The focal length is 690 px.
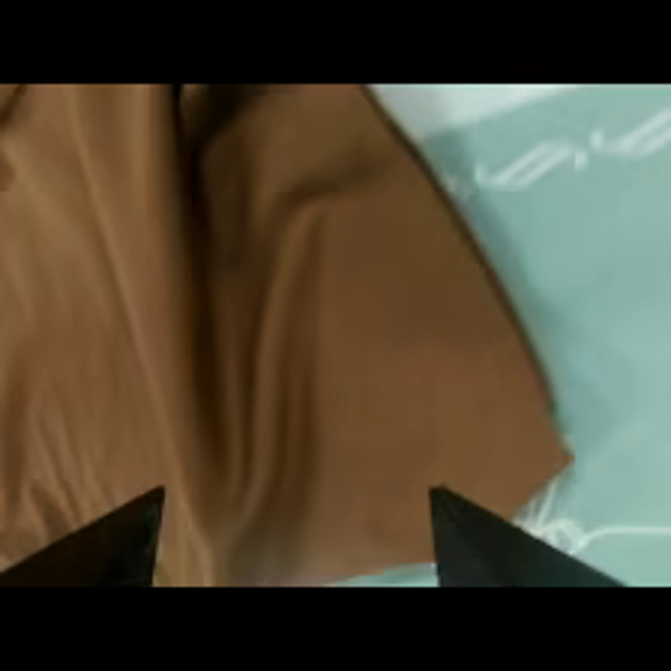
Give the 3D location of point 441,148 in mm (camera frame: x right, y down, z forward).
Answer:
(44, -66, 201)

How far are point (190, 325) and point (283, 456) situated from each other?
0.212 feet

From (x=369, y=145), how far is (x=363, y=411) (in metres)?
0.089

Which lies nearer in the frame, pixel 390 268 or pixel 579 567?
pixel 579 567

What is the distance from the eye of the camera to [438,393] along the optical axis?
22.0 cm

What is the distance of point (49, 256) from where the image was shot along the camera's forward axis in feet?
1.103

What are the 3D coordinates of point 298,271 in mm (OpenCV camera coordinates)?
(2, -36, 244)

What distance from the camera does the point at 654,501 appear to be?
0.190m

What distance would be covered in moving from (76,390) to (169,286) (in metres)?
0.107

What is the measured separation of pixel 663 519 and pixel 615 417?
0.031 m

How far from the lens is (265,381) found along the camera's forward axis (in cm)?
26.8

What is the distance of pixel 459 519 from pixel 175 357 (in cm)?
14.5

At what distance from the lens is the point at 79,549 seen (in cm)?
14.8

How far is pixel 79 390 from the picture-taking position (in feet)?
1.143

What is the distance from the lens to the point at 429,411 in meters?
0.224

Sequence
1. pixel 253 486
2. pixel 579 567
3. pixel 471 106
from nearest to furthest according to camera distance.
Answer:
pixel 579 567, pixel 471 106, pixel 253 486

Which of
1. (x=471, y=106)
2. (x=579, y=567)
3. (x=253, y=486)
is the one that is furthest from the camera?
(x=253, y=486)

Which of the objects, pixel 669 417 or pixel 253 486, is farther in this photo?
pixel 253 486

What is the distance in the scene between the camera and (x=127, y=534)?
162 mm

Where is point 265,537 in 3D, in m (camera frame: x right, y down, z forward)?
(-0.011, 0.069, 0.288)

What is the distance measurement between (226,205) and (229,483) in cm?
11.2

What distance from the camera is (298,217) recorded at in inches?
9.37
